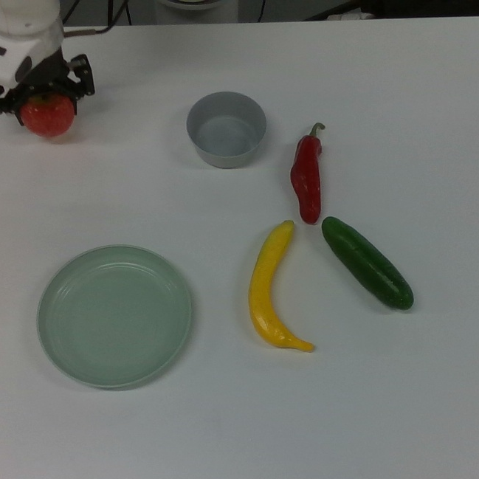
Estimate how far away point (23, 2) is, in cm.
71.8
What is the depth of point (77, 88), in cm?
94.6
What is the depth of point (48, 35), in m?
0.782
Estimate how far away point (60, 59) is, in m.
0.851
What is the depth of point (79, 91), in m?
0.948
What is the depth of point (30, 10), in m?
0.735
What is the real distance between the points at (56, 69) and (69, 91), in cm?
7.0
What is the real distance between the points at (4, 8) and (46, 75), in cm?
13.0
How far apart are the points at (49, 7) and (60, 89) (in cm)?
16.8
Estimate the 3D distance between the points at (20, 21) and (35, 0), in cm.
3.6
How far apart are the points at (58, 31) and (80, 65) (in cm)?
10.6
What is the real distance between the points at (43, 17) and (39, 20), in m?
0.005
